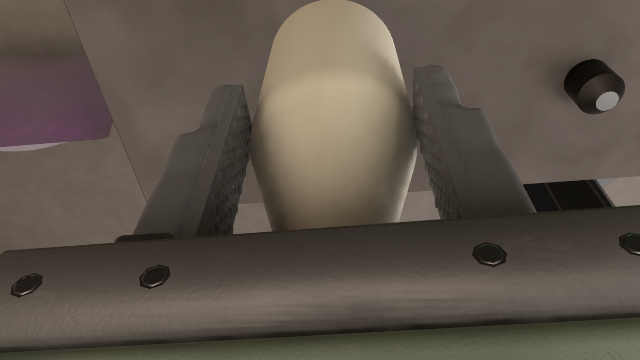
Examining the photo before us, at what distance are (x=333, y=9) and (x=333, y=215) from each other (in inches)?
4.20

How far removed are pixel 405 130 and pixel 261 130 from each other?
0.043 meters

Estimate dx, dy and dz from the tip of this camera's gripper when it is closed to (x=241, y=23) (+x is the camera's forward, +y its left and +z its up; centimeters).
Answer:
(11.5, 4.8, 6.4)

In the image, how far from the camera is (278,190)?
5.04 inches

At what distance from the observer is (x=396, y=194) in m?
0.131

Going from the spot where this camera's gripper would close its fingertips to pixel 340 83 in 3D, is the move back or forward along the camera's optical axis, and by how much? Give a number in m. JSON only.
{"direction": "back", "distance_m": 0.020}

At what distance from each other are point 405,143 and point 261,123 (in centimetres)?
4.4

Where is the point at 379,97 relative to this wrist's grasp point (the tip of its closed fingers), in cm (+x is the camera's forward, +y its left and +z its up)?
(-1.9, -1.4, -0.2)

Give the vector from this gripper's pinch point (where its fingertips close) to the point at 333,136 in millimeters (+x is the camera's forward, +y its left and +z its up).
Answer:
(-32, 0, -14)

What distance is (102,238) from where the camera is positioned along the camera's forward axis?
1471 mm

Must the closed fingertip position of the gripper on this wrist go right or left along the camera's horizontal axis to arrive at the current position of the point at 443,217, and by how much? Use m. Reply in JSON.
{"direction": "right", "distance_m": 0.027}

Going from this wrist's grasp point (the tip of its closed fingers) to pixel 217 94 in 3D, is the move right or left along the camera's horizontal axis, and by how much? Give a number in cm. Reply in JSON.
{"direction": "left", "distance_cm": 3.5}

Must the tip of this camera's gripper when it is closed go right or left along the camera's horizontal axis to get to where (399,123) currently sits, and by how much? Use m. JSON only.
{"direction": "right", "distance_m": 0.020}

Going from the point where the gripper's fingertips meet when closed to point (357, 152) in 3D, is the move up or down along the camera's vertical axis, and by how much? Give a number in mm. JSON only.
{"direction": "down", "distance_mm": 19}

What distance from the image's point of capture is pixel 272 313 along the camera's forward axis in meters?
0.067

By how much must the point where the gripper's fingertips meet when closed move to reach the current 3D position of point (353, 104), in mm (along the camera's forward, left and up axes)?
(-25, -6, -5)

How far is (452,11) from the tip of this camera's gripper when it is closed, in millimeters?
147

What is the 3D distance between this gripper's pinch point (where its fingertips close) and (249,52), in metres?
0.142

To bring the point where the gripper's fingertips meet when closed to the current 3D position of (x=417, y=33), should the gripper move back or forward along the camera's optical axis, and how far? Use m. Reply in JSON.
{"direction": "forward", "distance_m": 0.117}

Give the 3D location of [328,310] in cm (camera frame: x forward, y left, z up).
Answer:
(6.6, -0.1, -1.8)
